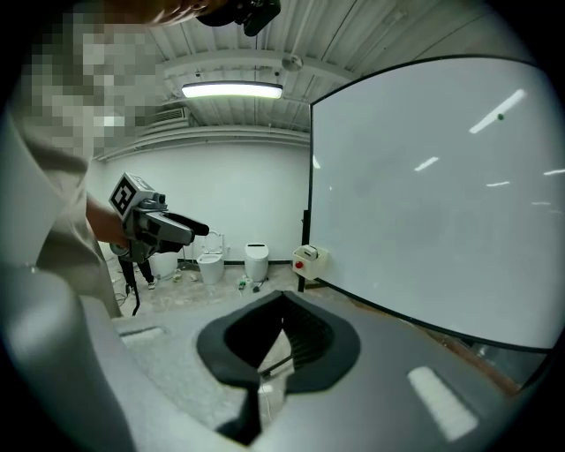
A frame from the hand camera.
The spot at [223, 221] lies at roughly two hundred forty-five centimetres from the camera.
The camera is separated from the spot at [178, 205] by two hundred twenty-two centimetres.
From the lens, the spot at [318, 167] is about fifty-seven centimetres away.
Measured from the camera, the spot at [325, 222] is fifty-six centimetres away.
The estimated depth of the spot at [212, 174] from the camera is two hundred thirty-one centimetres.
